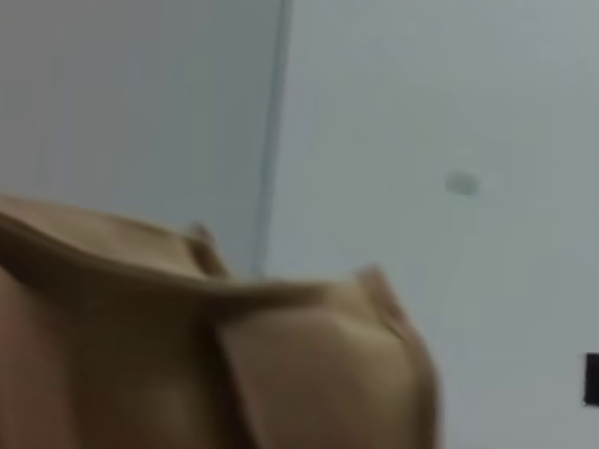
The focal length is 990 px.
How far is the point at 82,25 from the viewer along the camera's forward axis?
72.4cm

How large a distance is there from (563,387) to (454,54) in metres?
0.317

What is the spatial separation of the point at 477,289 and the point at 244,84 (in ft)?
0.944

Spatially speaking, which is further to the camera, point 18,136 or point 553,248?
point 553,248

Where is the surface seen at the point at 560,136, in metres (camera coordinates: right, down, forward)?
(0.235, -0.079, 0.890)

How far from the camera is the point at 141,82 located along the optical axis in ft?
2.601

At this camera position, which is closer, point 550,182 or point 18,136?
point 18,136

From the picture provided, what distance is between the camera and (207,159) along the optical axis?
0.884 meters

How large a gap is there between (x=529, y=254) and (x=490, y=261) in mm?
37

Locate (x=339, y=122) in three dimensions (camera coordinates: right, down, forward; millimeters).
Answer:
(39, -100, 971)

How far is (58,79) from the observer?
708mm

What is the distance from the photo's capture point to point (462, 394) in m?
0.920

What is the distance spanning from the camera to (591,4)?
871mm

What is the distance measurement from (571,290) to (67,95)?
461 millimetres

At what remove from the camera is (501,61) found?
90.4cm

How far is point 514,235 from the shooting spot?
0.908 meters

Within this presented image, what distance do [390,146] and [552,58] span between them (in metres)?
0.172

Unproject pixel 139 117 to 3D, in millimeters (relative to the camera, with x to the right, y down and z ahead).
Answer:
(-127, -86, 795)

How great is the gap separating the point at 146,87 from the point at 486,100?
1.042 feet

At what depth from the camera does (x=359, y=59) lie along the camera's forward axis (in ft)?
3.145

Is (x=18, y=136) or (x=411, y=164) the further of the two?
(x=411, y=164)
